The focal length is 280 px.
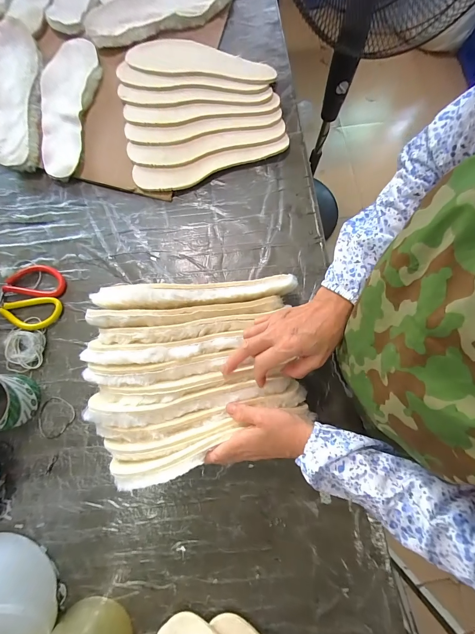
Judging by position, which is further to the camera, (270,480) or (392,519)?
(270,480)

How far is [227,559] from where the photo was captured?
395 mm

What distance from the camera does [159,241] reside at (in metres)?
0.49

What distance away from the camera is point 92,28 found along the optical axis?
521 millimetres

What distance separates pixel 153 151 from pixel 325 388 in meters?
0.49

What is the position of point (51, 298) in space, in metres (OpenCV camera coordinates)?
(-0.305, -0.030, 0.465)

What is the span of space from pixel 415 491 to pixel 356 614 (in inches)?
10.54

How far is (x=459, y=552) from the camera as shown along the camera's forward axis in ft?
0.79

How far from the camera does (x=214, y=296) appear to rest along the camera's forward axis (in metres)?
0.39

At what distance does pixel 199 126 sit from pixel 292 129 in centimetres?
17.1

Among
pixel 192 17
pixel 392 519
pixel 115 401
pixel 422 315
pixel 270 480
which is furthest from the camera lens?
pixel 192 17

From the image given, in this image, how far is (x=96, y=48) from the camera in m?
0.51

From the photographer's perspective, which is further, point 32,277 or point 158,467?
point 32,277

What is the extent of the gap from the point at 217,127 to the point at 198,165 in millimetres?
75

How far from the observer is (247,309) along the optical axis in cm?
40.0

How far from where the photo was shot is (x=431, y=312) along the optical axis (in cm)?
19.5

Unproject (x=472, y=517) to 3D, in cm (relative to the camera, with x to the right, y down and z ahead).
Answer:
(20.7, 17.7, 24.9)

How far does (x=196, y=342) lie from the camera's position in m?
0.38

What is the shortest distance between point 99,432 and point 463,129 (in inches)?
20.44

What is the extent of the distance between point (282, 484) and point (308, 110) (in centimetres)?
131.1

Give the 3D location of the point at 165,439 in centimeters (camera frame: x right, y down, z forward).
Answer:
(-8.9, 15.2, 35.1)

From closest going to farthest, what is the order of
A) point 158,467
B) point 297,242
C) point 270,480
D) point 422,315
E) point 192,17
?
point 422,315 < point 158,467 < point 270,480 < point 297,242 < point 192,17

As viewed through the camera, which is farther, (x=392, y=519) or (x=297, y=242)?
(x=297, y=242)
